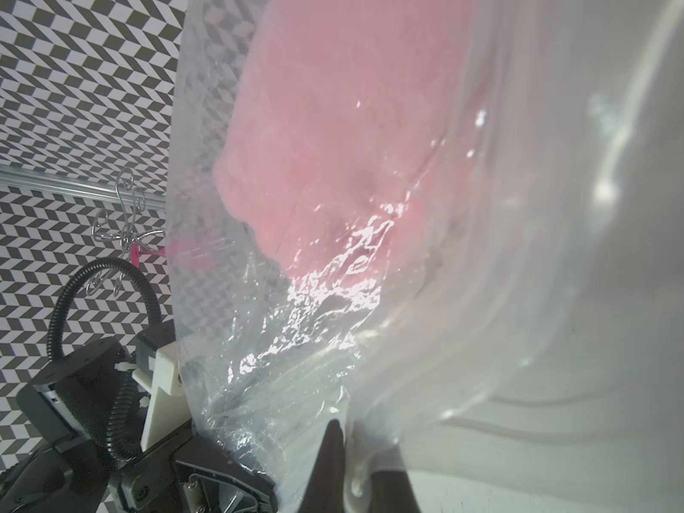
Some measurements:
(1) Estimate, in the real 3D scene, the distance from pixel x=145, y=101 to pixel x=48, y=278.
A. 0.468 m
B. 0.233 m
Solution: A
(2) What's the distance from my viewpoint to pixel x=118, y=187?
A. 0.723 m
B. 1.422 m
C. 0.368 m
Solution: A
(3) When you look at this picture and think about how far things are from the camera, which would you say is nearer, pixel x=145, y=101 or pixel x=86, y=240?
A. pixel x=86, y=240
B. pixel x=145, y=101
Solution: B
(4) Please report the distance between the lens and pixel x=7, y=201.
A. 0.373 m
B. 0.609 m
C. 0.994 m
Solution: B
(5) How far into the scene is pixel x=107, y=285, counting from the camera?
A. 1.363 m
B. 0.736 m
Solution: B
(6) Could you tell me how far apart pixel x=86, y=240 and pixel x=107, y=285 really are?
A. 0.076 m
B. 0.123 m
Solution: B
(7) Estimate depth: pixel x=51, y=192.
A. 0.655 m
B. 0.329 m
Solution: A
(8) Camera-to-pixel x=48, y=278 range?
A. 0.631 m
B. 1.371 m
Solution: A
